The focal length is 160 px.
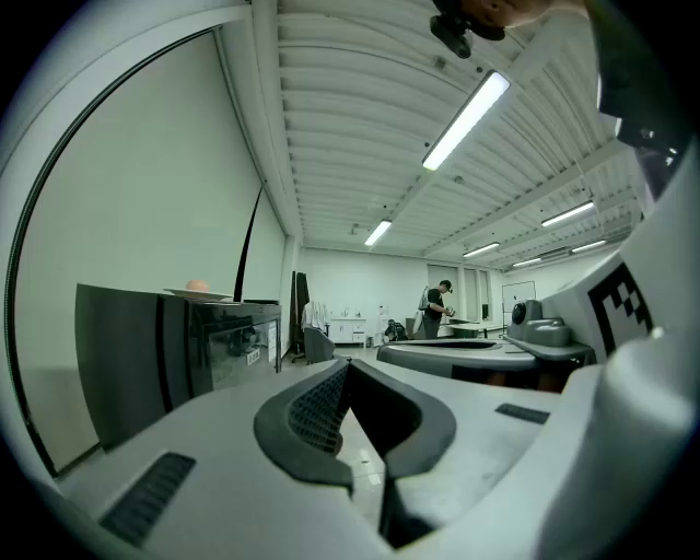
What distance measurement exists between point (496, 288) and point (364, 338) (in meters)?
4.905

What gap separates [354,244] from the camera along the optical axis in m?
4.715

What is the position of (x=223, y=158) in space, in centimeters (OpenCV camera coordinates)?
(-97.6, -95.2, 93.4)

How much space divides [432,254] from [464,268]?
1447mm

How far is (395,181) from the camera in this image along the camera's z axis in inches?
87.52

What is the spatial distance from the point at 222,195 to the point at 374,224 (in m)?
3.087

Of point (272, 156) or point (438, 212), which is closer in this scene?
point (272, 156)

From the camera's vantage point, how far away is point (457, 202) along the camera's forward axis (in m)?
2.531

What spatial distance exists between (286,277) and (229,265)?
2.070 metres

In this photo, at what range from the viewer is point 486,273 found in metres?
4.848

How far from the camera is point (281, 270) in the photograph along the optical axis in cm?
341.2

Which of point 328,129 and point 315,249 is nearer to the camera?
point 328,129

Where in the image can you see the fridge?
(164, 351)

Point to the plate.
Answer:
(198, 294)

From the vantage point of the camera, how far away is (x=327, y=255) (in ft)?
15.277

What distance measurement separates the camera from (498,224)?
2884 millimetres

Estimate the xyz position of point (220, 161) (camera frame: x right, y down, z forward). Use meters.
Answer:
(-0.974, -0.900, 0.907)

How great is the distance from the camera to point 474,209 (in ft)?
8.669

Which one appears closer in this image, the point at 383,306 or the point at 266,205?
the point at 266,205
